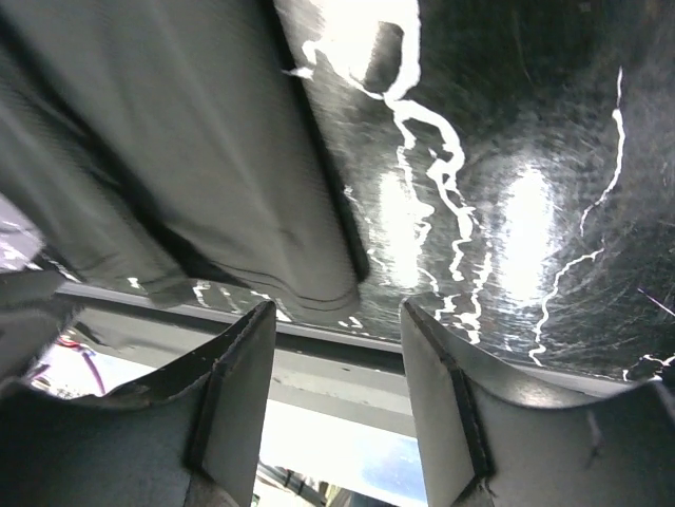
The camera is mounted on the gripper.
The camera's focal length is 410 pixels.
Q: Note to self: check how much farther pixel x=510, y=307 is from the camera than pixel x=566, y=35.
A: 3.3 inches more distance.
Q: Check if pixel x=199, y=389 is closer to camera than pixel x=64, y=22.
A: Yep
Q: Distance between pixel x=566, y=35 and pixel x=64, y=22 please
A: I'd say 5.7 inches.
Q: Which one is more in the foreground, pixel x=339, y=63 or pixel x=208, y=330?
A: I'd say pixel x=339, y=63.
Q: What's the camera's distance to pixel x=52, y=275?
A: Maybe 10.5 inches.
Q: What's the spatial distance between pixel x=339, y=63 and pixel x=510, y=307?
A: It comes to 4.7 inches.
